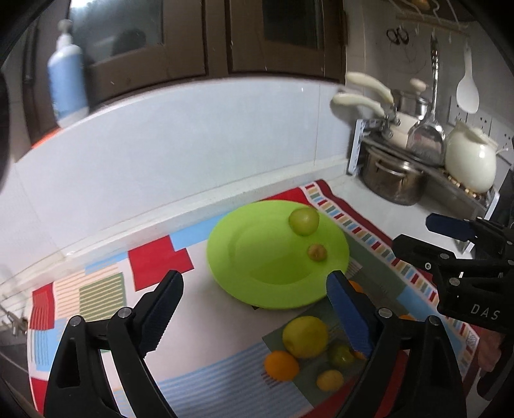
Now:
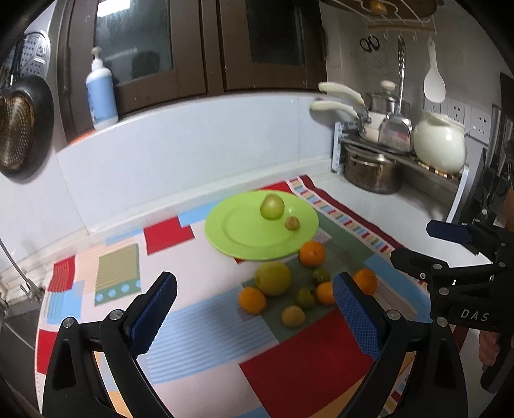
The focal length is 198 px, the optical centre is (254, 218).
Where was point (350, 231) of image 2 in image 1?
[379, 256]
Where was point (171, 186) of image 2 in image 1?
[160, 197]
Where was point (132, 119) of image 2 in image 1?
[108, 109]
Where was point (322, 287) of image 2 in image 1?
hidden
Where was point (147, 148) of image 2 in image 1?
[126, 149]
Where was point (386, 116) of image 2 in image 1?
[417, 120]
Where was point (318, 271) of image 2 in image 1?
hidden
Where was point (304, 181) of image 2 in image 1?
[321, 188]
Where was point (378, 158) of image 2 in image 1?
[404, 165]
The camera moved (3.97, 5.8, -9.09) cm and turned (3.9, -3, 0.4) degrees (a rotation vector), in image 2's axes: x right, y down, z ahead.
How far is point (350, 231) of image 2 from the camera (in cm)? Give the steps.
In image 1: (379, 256)
Lens distortion: too large to triangulate
Depth by eye ≈ 36.1 cm
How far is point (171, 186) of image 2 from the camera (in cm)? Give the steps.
In image 1: (160, 197)
Lens distortion: too large to triangulate
Depth by eye ≈ 40.9 cm
